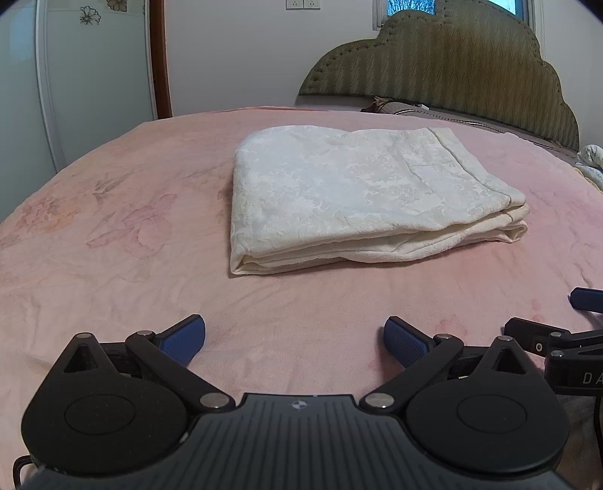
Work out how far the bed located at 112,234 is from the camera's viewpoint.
0.249 meters
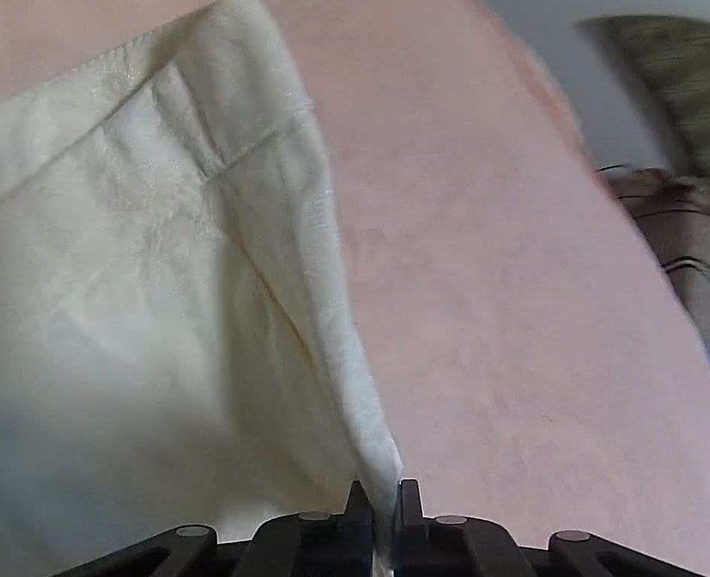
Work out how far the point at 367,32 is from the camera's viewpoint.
0.277 meters
